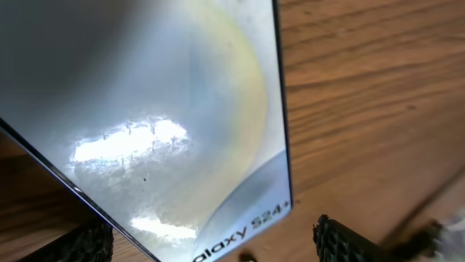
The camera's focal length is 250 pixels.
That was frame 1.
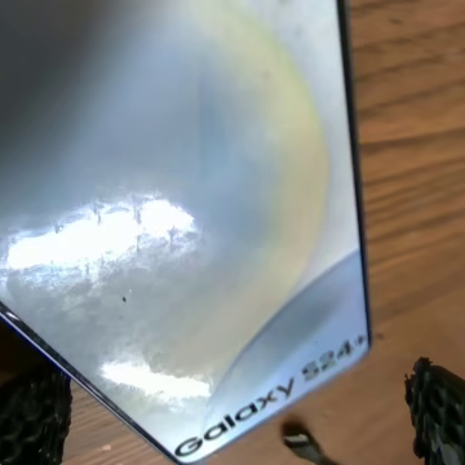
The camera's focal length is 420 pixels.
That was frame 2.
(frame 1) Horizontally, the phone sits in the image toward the left.
